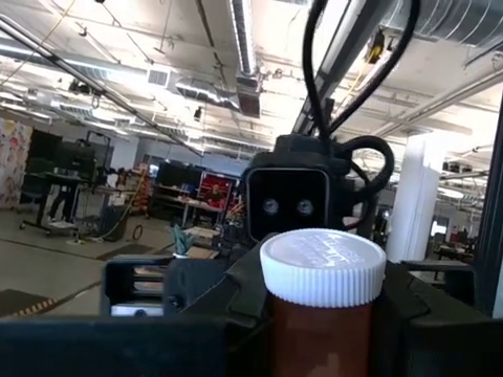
> fingertips—the reddish medicine bottle @ (x=324, y=265) distance in millimetres? Digits only.
40
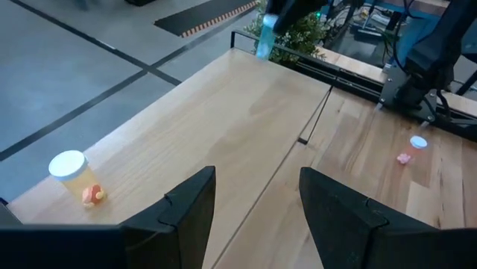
> fingertips—the small medicine bottle @ (x=68, y=167) distance in millimetres? Digits only.
176
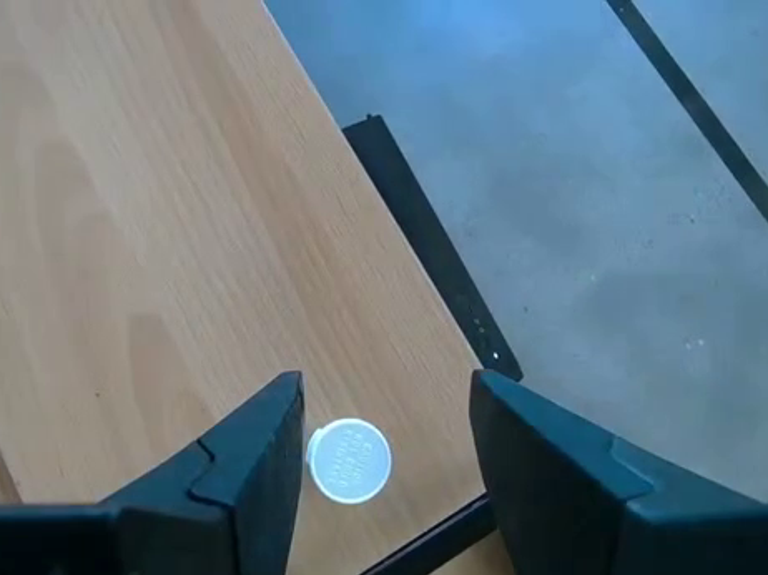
> fingertips—the white cap @ (x=346, y=454) distance in millimetres? Digits only.
70
